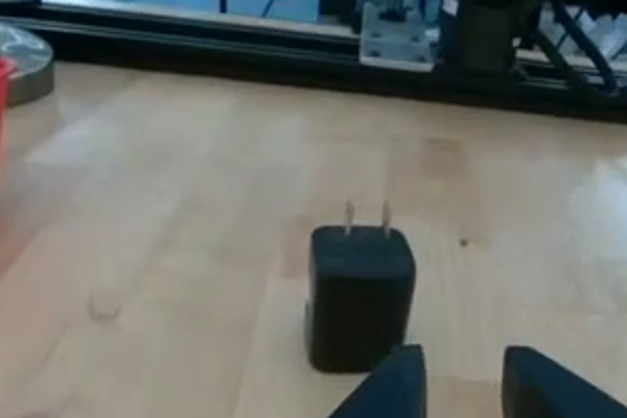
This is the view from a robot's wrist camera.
Looking at this picture, how long is the small black charger block near (362,294)?
Options: 0.048m | 0.102m | 0.070m
0.048m
Do you know how wide the small black charger block near (362,294) is?
Options: 0.062m | 0.032m
0.032m
